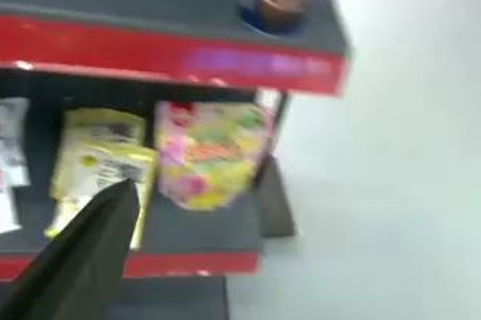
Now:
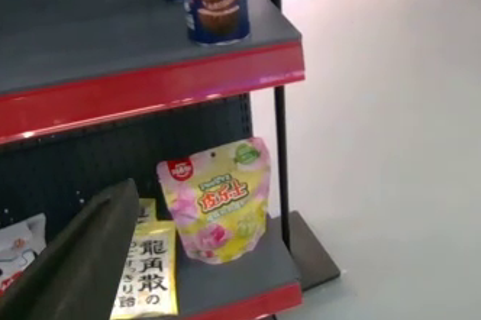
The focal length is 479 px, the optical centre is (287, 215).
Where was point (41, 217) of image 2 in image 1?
[22, 101]
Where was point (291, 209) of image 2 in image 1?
[271, 154]
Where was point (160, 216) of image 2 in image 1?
[145, 143]
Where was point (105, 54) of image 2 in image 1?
[147, 2]
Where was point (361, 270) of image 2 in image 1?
[318, 235]
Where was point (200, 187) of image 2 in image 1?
[195, 137]
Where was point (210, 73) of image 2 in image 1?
[249, 62]
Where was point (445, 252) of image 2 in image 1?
[397, 244]
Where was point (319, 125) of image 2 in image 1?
hidden
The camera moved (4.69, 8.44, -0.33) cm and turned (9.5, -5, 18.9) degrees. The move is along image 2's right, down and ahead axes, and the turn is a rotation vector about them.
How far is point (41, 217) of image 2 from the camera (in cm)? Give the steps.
Match in image 1: (22, 101)
Lens distortion: small
With the camera's turn undone = (22, 101) rotated by (-9.5, 5, -18.9) degrees = (68, 264)
Disparity in y = 264 − 217 = 47 px
Pixels from centre = 264 − 215 = 49 px
Depth = (focal length × move down − pixels from centre × move ahead) ÷ disparity = (479 × 8.44 − 49 × (-0.33)) ÷ 47 = (4042.76 − (-16.17)) ÷ 47 = 4058.93 ÷ 47 = 86.4 cm
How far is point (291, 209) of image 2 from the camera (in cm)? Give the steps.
Match in image 1: (271, 154)
Lens distortion: small
With the camera's turn undone = (271, 154) rotated by (-9.5, 5, -18.9) degrees = (306, 234)
Disparity in y = 234 − 209 = 25 px
Pixels from centre = 234 − 215 = 19 px
Depth = (focal length × move down − pixels from centre × move ahead) ÷ disparity = (479 × 8.44 − 19 × (-0.33)) ÷ 25 = (4042.76 − (-6.27)) ÷ 25 = 4049.03 ÷ 25 = 162.0 cm
